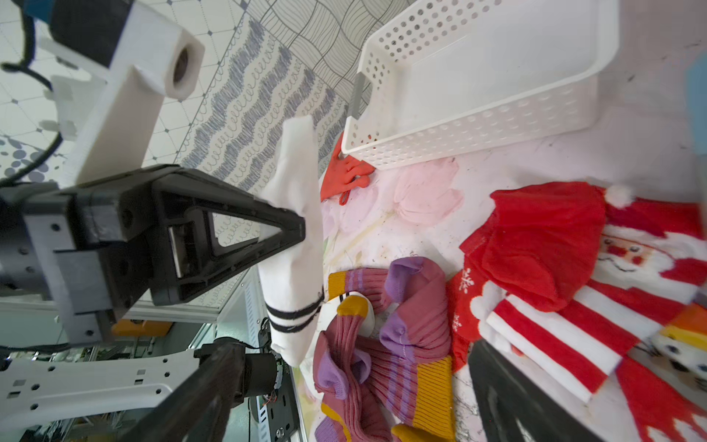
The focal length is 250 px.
1. What's the spacing between the jaw tips and the white basket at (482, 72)?
0.38 metres.
